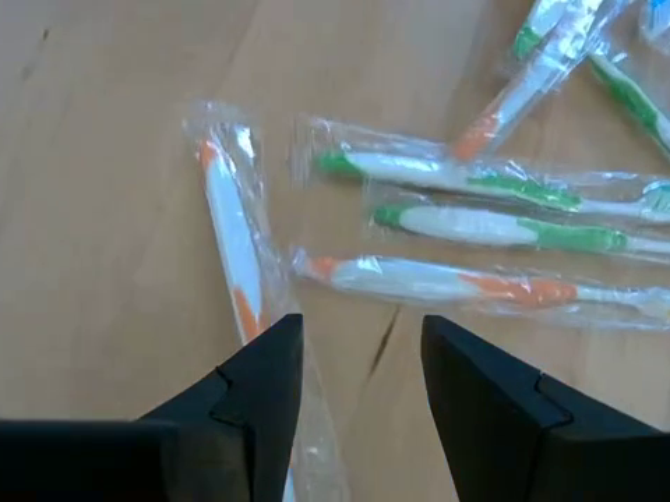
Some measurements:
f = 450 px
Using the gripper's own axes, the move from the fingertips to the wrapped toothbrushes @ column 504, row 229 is 67 millimeters right, 1 millimeter up and 84 millimeters forward.
